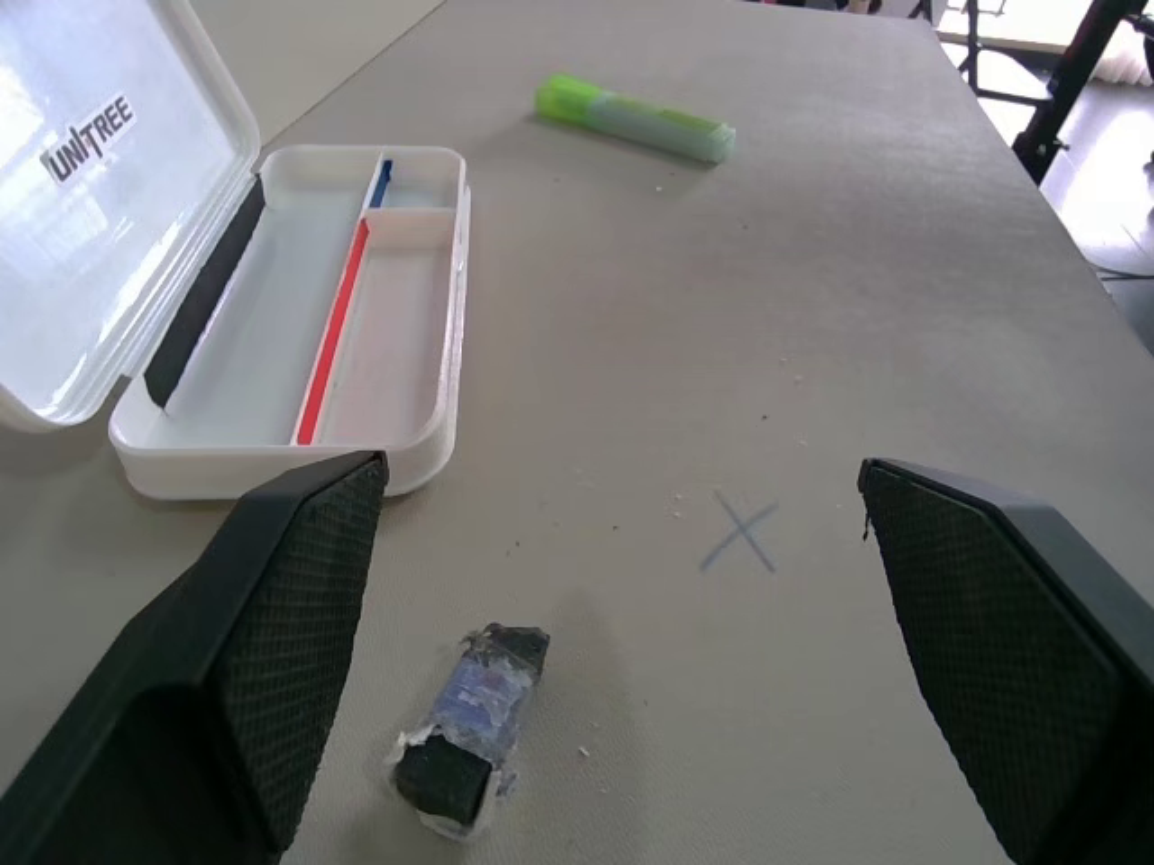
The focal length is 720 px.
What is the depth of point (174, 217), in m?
0.241
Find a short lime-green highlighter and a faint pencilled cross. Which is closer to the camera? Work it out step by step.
Short lime-green highlighter: pixel (637, 121), depth ~ 37.5 cm
Faint pencilled cross: pixel (738, 532), depth ~ 19.3 cm
Compare the depths: 19.3 < 37.5
Closer: faint pencilled cross
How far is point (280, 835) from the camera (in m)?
0.068
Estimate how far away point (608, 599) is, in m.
0.175
